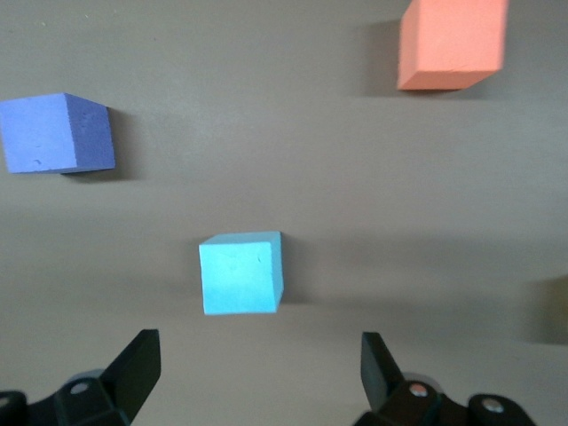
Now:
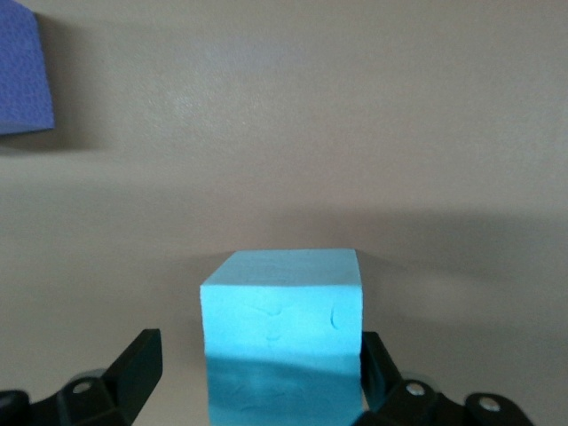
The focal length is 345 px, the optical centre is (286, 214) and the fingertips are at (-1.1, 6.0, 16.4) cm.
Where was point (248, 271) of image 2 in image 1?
[222, 239]
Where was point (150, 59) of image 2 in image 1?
[169, 132]
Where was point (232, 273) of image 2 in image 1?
[214, 241]
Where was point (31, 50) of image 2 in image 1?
[105, 127]
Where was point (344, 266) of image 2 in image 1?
[269, 237]
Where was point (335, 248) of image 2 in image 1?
[267, 231]
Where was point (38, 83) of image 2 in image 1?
[108, 145]
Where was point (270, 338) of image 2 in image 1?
[232, 268]
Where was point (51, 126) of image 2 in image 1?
[113, 167]
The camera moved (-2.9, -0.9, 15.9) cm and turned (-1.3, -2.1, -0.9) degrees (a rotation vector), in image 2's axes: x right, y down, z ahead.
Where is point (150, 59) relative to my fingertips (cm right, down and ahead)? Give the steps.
Same point in image 1: (169, 132)
Lens distortion: small
With the camera's turn undone = (169, 132) rotated by (1.3, 2.1, 0.9) degrees = (184, 123)
Parallax in y = 123 - 59 = 64 px
Pixels from centre = 123 - 214 = -91 px
Depth = (focal length · move down - pixels from centre · move ahead) / parallax = (345 · (-0.9) - (-91) · 15.9) / 64 = (-310.5 - (-1446.9)) / 64 = 1136.4 / 64 = 17.8 cm
Right of the camera = (x - centre x) · depth / focal length = (150 - 286) · 17.8 / 345 = -7.0 cm
Down from the camera = (y - centre y) · depth / focal length = (59 - 214) · 17.8 / 345 = -8.0 cm
Offset = (right, down, depth) - fingertips = (-7.0, -8.0, 17.8) - (-1.1, 6.0, 16.4) = (-5.9, -14.0, 1.4) cm
Between the fingers? no
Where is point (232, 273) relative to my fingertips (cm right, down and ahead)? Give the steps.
Same point in image 1: (214, 241)
Lens distortion: small
With the camera's turn undone = (214, 241) rotated by (1.3, 2.1, 0.9) degrees = (227, 232)
Parallax in y = 232 - 273 = -41 px
Pixels from centre = 232 - 214 = 18 px
Depth = (focal length · move down - pixels from centre · move ahead) / parallax = (345 · (-0.9) - 18 · 15.9) / (-41) = (-310.5 - 286.2) / (-41) = -596.7 / (-41) = 14.6 cm
Right of the camera = (x - centre x) · depth / focal length = (232 - 286) · 14.6 / 345 = -2.3 cm
Down from the camera = (y - centre y) · depth / focal length = (273 - 214) · 14.6 / 345 = 2.5 cm
Offset = (right, down, depth) - fingertips = (-2.3, 2.5, 14.6) - (-1.1, 6.0, 16.4) = (-1.2, -3.5, -1.8) cm
Between the fingers? no
